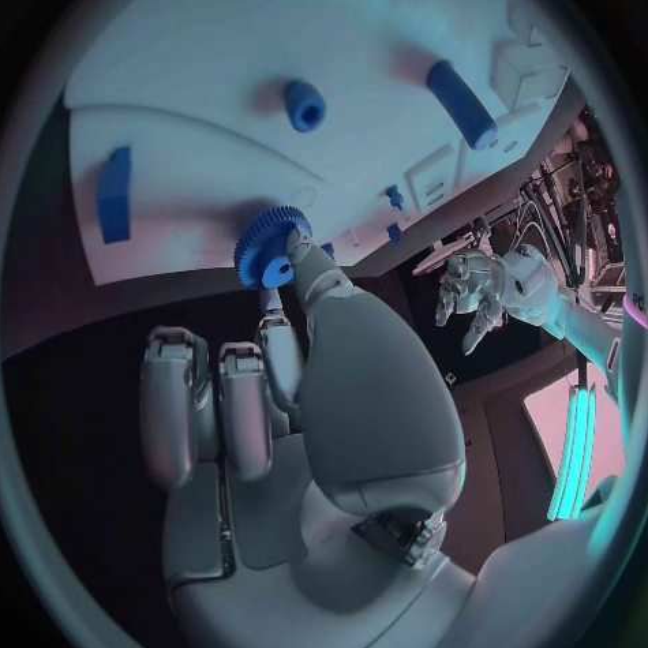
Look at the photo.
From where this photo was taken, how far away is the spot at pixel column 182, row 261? Depth: 11 centimetres.
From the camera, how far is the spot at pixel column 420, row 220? Somewhere near 30 centimetres.
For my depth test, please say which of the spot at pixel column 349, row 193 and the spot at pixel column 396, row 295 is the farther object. The spot at pixel column 396, row 295 is deeper.
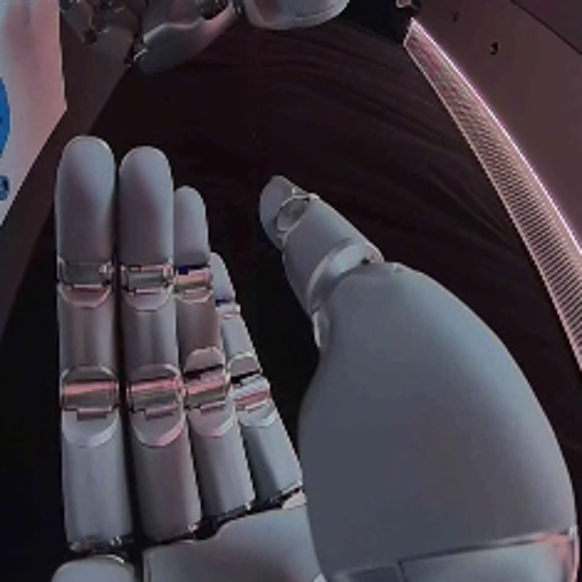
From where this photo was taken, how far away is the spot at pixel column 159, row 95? Depth: 107 centimetres.
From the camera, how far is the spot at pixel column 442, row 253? Somewhere near 108 centimetres.
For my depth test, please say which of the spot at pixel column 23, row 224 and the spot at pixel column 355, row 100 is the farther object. The spot at pixel column 355, row 100 is deeper.
